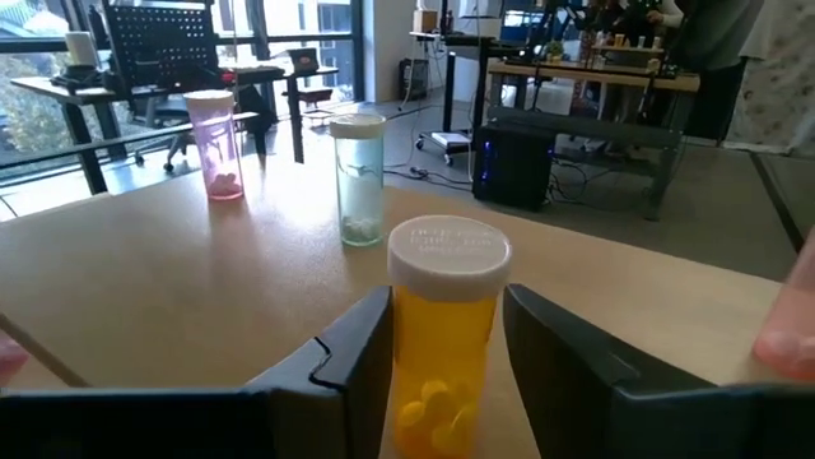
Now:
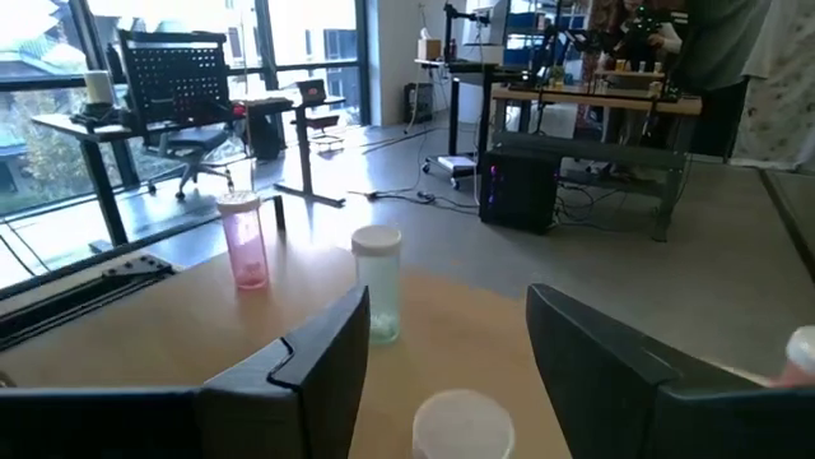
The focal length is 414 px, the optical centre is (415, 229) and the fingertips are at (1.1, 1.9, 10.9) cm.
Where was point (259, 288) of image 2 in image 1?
[232, 200]
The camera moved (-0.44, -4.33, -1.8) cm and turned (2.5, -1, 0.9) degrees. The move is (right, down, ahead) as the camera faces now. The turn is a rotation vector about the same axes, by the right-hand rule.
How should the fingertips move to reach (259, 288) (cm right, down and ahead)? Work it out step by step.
In image 1: (232, 200)
Lens distortion: small
With the camera's turn undone = (232, 200) rotated by (-2.5, 1, -0.9) degrees = (241, 221)
Parallax in y = 221 − 288 = -67 px
Pixels from centre = 221 − 229 = -8 px
Depth = (focal length × move down − pixels from centre × move ahead) / parallax = (414 × (-4.33) − (-8) × (-1.8)) / (-67) = (-1792.62 − 14.4) / (-67) = -1807.02 / (-67) = 27.0 cm
Right of the camera ≈ -10.3 cm
Down from the camera ≈ 3.9 cm
Offset = (right, down, depth) − fingertips = (-10.3, 3.9, 27.0) − (1.1, 1.9, 10.9) = (-11.4, 2.0, 16.1) cm
Between the fingers? no
